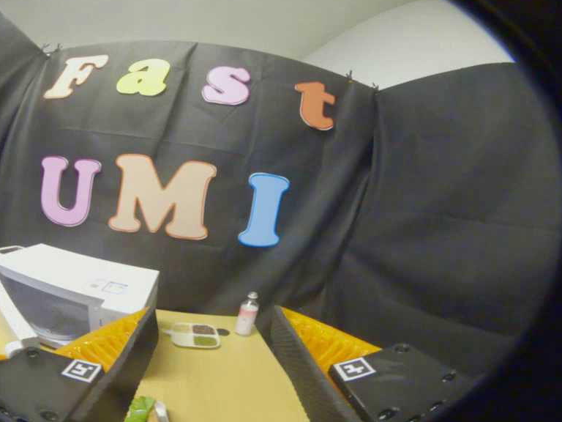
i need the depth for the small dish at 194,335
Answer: 65.1 cm
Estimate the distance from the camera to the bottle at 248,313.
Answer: 75.5 cm
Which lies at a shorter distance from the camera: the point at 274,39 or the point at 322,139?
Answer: The point at 322,139
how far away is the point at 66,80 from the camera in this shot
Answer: 53.9 cm
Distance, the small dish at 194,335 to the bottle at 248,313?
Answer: 21.1 cm
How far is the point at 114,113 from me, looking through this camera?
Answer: 67.1 cm
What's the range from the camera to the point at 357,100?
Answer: 99.0 cm
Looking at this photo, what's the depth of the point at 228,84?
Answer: 84.1 cm
